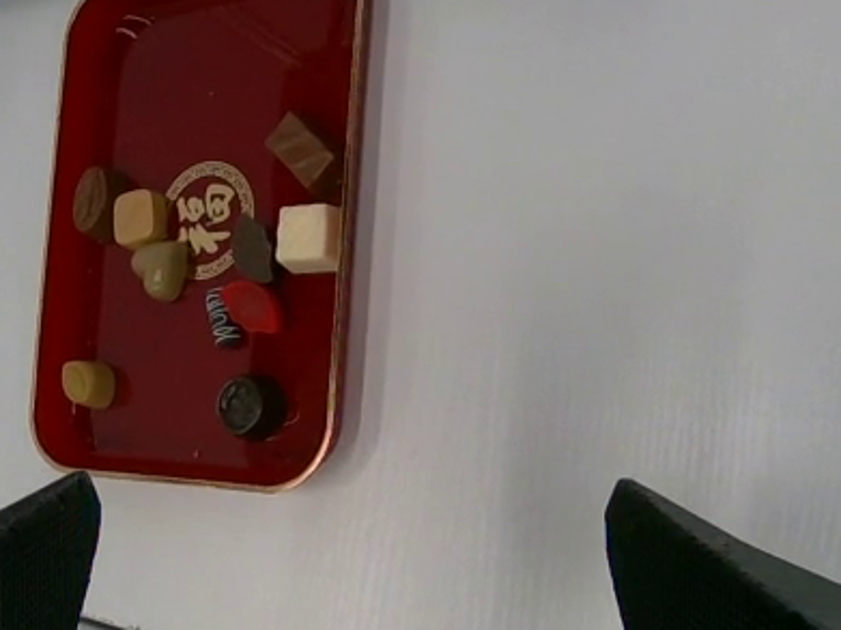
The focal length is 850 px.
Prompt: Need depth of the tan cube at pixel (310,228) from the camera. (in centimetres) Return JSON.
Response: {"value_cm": 34.3}

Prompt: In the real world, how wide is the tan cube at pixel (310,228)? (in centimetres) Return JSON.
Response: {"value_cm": 2.6}

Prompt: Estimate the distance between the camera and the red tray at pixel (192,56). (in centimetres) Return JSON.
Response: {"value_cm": 39.9}

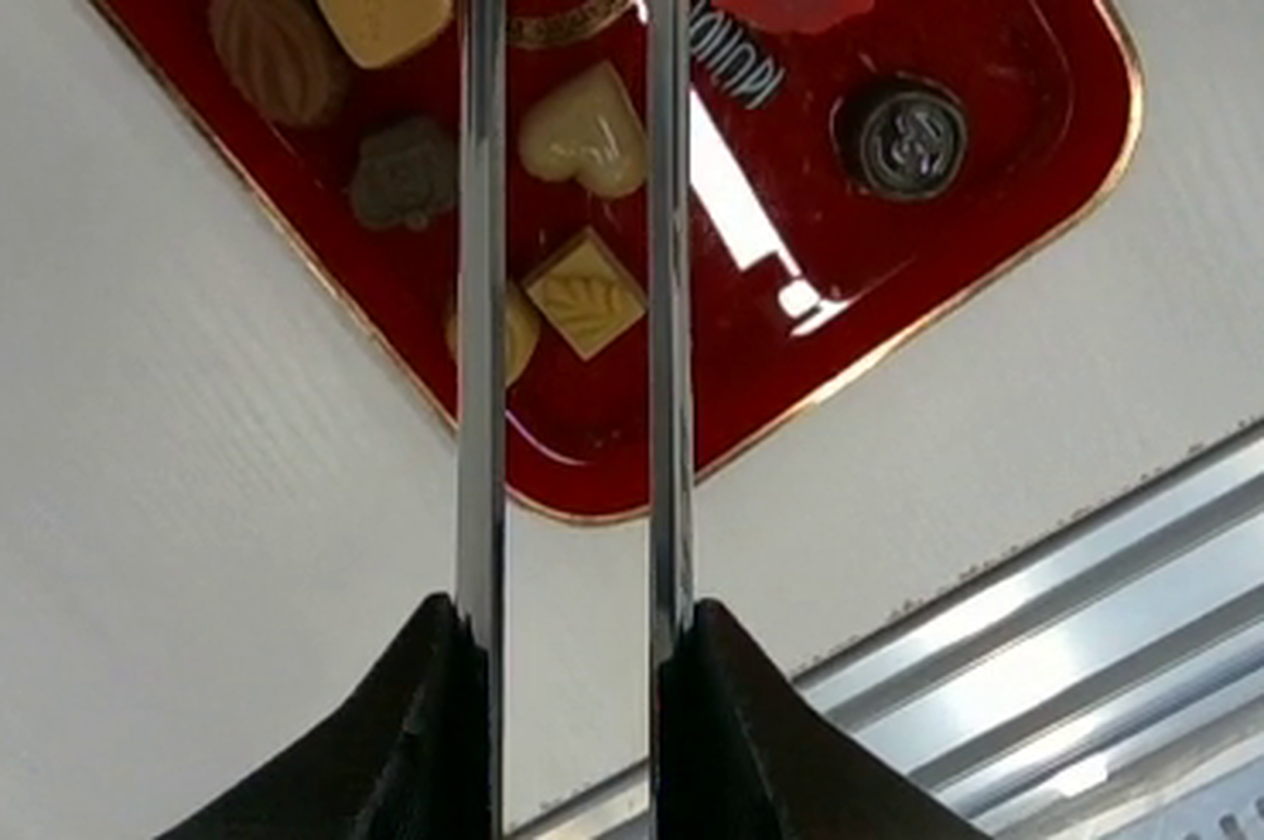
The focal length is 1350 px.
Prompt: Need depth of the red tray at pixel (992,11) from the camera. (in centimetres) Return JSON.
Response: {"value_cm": 29.1}

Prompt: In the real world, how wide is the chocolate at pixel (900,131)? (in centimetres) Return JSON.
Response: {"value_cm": 2.8}

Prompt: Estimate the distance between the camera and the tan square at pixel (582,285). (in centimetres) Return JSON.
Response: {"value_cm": 29.5}

